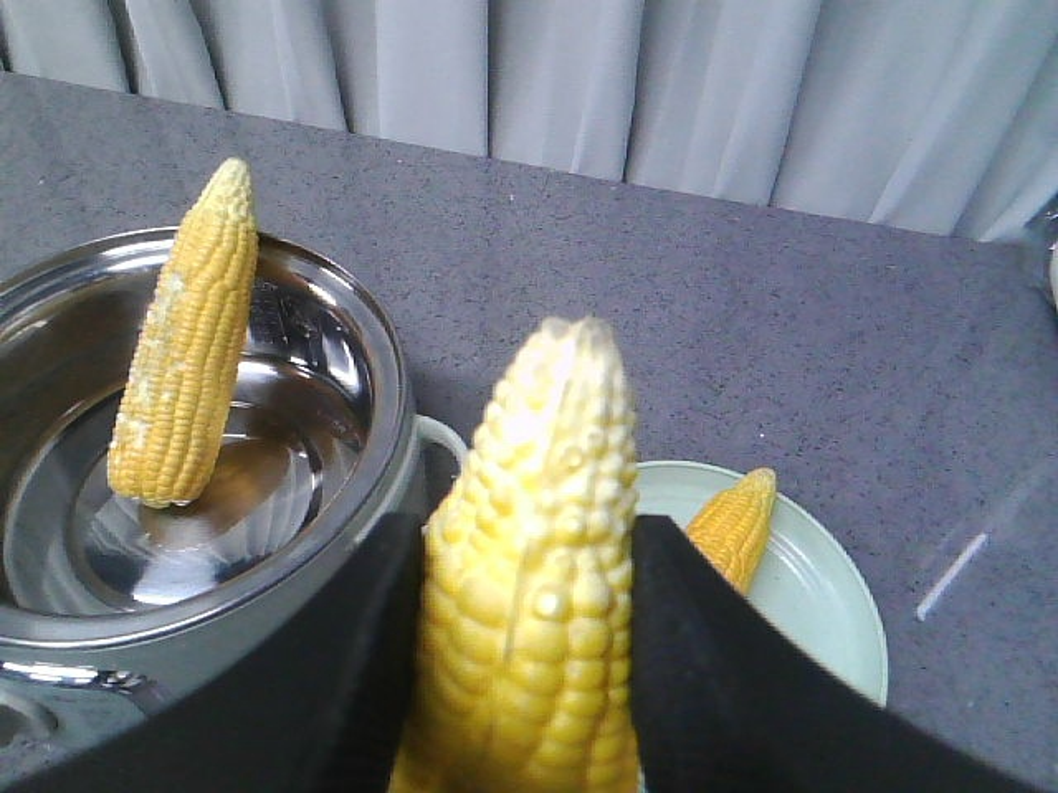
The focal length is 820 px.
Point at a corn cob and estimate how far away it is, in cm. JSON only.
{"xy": [167, 438], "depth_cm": 41.5}
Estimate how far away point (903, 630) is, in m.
0.472
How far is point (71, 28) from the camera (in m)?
0.743
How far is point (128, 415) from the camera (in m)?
0.417
